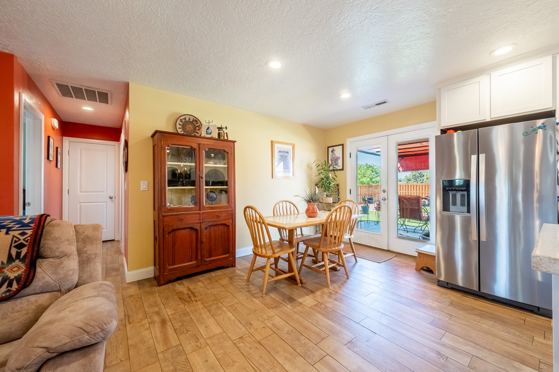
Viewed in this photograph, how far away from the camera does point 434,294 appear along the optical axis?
232 cm

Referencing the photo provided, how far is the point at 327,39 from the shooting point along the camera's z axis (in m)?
1.99

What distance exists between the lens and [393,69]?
2478 mm

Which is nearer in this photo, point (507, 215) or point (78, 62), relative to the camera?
point (507, 215)

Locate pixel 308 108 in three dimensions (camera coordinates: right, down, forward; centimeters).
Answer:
(51, -131, 379)

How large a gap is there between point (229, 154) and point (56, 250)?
7.28 feet

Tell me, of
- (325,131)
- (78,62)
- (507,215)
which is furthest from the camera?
(325,131)

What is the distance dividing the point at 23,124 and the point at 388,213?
5.23 metres

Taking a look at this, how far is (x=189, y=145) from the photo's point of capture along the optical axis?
9.93 ft

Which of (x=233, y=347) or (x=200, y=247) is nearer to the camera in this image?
(x=233, y=347)

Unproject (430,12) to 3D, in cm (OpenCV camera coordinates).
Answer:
(114, -130, 163)

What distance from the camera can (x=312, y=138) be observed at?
4872 mm

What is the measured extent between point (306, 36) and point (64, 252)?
228cm

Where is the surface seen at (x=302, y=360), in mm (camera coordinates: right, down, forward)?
(160, 1173, 1527)

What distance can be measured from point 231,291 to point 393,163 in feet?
10.5

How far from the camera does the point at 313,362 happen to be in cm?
149

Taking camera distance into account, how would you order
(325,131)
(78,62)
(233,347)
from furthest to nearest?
(325,131) > (78,62) > (233,347)

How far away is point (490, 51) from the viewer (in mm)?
2045

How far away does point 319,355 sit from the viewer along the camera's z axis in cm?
155

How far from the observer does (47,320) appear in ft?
3.16

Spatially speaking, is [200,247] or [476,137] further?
[200,247]

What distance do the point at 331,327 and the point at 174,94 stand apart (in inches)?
133

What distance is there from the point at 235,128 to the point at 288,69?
154 centimetres
